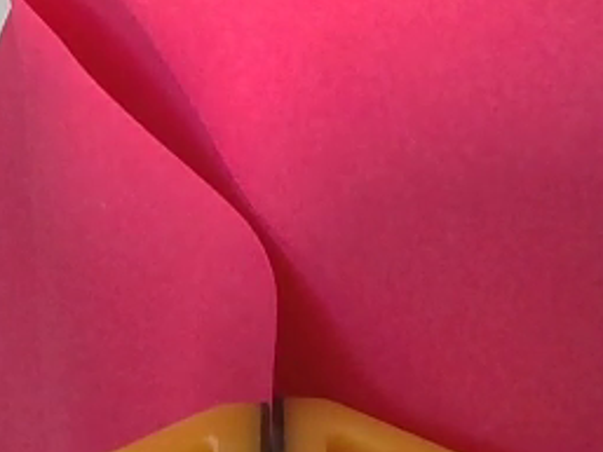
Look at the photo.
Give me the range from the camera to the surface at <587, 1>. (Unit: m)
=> 0.072 metres
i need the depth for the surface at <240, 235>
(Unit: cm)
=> 9.7 centimetres
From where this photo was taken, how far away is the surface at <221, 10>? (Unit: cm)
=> 9.7 centimetres
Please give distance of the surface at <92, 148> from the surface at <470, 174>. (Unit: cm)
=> 4.9 centimetres
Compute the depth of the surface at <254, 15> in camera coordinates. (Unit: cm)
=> 9.4 centimetres
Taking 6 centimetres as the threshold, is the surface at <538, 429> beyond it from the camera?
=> Yep
